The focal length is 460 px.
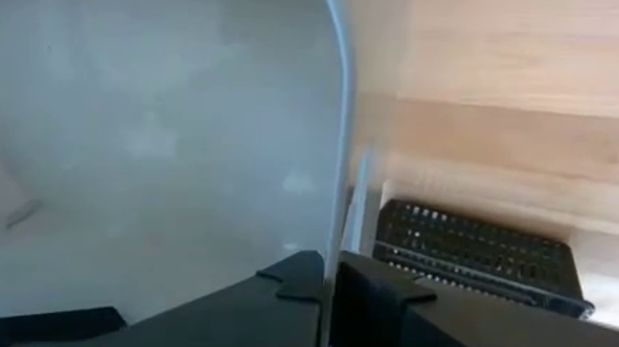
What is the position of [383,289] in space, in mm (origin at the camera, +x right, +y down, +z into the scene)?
(11, 17, 69)

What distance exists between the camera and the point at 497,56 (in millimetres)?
247

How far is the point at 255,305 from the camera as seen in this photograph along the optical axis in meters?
0.06

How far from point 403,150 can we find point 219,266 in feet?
0.60

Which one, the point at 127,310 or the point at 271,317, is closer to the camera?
the point at 271,317

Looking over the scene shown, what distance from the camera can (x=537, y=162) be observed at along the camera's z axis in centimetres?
28.8

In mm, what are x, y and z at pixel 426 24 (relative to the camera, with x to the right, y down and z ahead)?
(61, -79, 251)

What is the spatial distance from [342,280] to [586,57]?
0.663 ft

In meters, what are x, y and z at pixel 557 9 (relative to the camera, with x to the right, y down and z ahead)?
(0.111, -0.074, 0.216)

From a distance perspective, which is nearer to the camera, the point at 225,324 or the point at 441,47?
the point at 225,324

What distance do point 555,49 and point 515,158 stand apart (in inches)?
3.20

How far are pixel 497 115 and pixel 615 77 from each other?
61 mm

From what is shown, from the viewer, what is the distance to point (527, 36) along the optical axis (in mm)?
232

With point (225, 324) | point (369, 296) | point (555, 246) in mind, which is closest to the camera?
point (225, 324)

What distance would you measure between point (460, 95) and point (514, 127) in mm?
36

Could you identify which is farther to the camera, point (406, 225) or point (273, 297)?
point (406, 225)

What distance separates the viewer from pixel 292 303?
0.206ft

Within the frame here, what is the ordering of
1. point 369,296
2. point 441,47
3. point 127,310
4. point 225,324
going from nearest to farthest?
point 225,324, point 369,296, point 127,310, point 441,47

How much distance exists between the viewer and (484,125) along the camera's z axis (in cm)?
28.5

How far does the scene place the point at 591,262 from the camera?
33.2 cm

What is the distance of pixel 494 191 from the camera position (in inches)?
12.67

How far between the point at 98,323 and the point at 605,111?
25.6 cm

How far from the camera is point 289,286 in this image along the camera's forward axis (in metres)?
0.07
